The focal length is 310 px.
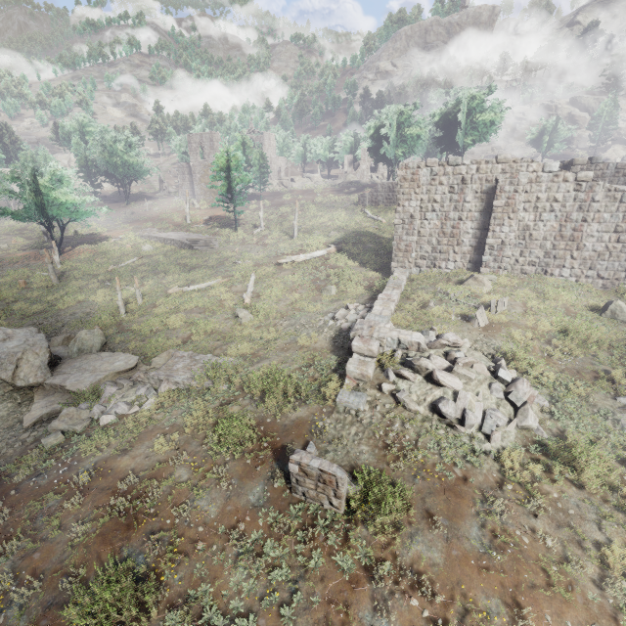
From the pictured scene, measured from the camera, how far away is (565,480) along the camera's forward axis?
7770 millimetres

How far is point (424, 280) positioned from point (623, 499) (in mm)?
12791

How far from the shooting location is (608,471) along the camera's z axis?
795 centimetres

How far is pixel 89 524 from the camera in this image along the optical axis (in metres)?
6.84

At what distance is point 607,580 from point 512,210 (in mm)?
15417

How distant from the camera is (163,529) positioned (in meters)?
7.04

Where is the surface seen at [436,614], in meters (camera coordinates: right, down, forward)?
(2.28, 5.55, 5.76)

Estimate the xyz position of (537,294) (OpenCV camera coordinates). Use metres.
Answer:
(11.02, -0.89, 15.37)

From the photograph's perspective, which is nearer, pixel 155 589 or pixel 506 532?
pixel 155 589

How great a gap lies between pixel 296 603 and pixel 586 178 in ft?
66.2

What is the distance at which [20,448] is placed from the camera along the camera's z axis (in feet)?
32.4

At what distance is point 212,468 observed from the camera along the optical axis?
8.14 meters

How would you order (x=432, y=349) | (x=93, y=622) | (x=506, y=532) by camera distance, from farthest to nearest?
(x=432, y=349) → (x=506, y=532) → (x=93, y=622)

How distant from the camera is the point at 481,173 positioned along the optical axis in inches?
651

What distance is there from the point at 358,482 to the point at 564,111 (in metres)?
109

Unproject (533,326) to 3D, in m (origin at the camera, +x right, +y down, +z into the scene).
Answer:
(9.20, 0.55, 13.06)

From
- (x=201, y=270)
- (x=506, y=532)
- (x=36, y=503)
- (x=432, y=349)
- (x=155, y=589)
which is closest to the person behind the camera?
(x=155, y=589)

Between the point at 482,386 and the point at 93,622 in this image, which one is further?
the point at 482,386

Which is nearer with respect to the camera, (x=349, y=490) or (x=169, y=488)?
(x=349, y=490)

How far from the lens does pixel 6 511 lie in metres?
7.52

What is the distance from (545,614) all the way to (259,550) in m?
5.48

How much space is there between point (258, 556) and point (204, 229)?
132 ft

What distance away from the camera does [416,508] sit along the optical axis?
714cm
